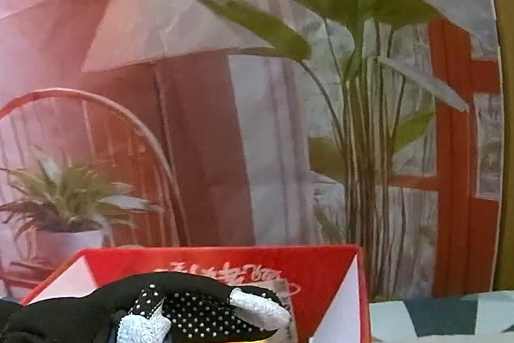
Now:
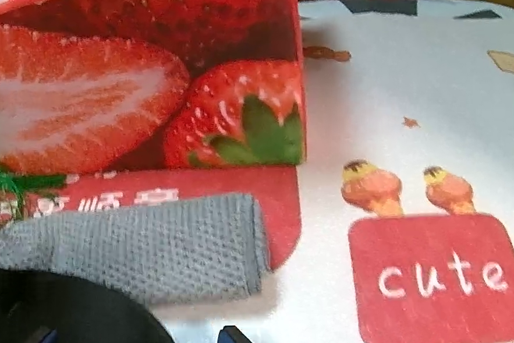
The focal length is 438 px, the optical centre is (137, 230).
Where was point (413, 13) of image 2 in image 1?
[472, 328]
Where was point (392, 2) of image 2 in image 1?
[453, 304]
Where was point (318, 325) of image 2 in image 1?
out of view
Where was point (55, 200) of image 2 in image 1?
out of view
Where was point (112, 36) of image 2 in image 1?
out of view
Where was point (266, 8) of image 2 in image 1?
out of view
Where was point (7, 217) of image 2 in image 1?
out of view
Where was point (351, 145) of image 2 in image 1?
out of view
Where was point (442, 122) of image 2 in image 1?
out of view
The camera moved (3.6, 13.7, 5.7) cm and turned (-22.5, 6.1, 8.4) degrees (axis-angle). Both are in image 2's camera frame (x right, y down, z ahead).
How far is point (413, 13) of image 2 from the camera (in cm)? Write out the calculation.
Same point in image 1: (472, 328)
Lens distortion: too large to triangulate
Depth by eye ≈ 36.9 cm
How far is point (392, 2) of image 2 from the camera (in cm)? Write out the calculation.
Same point in image 1: (453, 304)
Lens distortion: too large to triangulate
Depth by eye ≈ 40.8 cm
